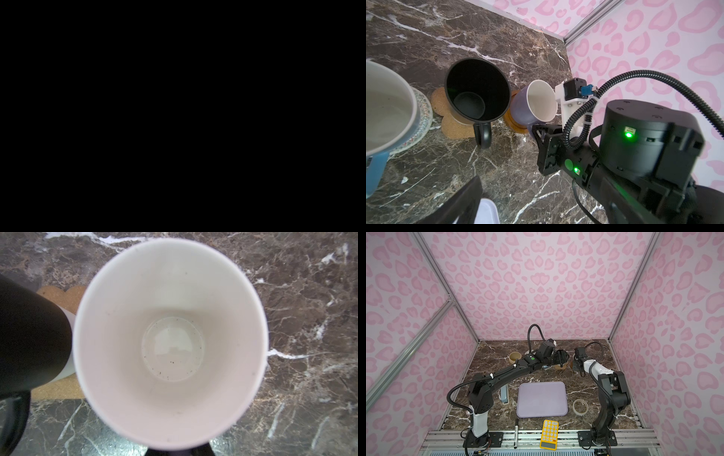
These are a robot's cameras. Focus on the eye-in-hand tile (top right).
The black cup at <476, 91> is located 22.3 centimetres from the end effector's fingertips.
The approach depth from the fingertips to the brown flower-shaped coaster at <453, 126> is about 13.8 centimetres.
Only counting the approach direction, the woven cream coaster at <424, 116> is forward of the fingertip plane by 12.6 centimetres.
The side of the gripper that the brown flower-shaped coaster at <453, 126> is on is the left.
